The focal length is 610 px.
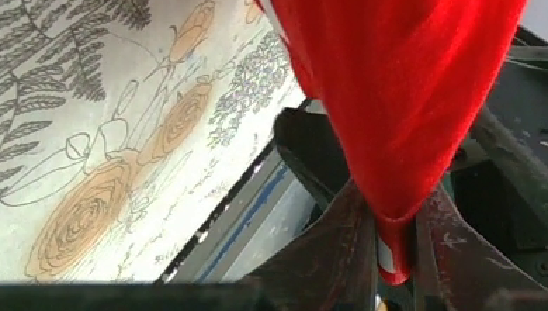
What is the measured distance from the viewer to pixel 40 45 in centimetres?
11.3

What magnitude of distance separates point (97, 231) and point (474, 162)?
13.1 centimetres

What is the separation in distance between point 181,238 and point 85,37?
174 millimetres

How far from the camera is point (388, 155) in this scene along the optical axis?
0.361ft

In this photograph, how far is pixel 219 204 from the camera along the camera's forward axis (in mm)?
333

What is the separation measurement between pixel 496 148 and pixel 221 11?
86mm

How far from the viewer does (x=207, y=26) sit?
171 millimetres

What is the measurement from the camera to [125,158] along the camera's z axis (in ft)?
0.581

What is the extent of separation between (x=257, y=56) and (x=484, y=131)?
0.109 metres

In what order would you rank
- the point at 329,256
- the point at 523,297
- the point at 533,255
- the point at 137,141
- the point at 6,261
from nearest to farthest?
the point at 523,297 < the point at 329,256 < the point at 6,261 < the point at 137,141 < the point at 533,255

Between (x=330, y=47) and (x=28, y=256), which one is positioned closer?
(x=330, y=47)

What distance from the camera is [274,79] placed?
27.3 centimetres

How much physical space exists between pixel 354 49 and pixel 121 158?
0.299 feet

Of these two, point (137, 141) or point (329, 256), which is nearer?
point (329, 256)

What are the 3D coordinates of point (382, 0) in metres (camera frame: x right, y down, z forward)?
(0.018, -0.026, 0.098)

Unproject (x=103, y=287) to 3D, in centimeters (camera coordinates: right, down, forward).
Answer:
(-0.9, 0.7, 3.8)

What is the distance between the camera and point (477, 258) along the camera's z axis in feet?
0.281

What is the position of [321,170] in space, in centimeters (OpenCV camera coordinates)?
(1.4, 0.4, 18.0)

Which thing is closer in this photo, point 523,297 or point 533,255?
point 523,297

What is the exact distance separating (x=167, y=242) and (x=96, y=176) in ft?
0.359

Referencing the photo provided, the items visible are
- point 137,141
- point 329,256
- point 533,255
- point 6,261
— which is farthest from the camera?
point 533,255

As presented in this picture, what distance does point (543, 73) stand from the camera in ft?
0.521

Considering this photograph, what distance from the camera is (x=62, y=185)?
0.502 ft
